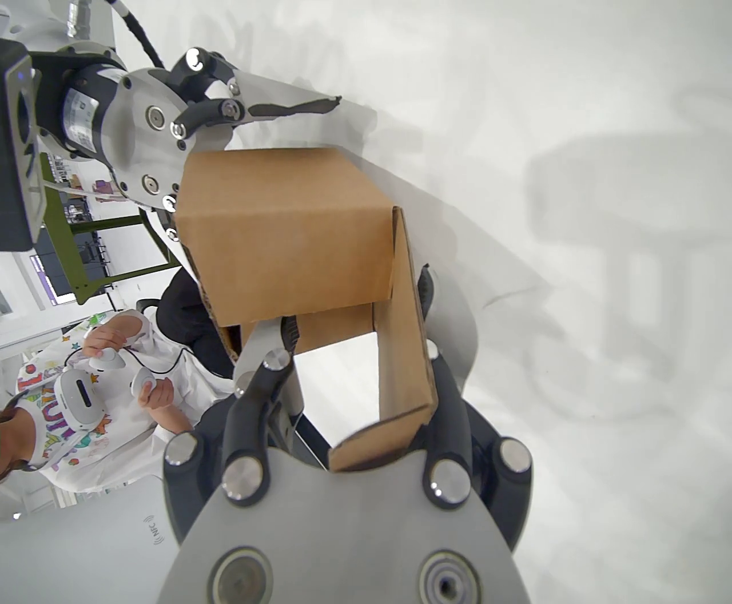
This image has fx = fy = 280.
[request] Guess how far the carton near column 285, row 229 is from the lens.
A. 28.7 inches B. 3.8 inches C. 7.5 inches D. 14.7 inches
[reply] B.
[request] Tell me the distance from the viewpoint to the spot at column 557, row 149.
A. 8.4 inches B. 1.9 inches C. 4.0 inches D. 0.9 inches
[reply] C.
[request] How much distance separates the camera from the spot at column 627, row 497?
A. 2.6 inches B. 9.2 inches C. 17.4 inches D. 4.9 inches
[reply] D.
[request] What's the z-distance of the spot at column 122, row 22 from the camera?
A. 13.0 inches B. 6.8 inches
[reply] A.
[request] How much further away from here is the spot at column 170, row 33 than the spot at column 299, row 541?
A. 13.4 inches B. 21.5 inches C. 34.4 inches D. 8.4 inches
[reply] D.
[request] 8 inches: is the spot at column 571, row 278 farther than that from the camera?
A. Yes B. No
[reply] B.
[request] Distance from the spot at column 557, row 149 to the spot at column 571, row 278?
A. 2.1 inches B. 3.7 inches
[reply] A.
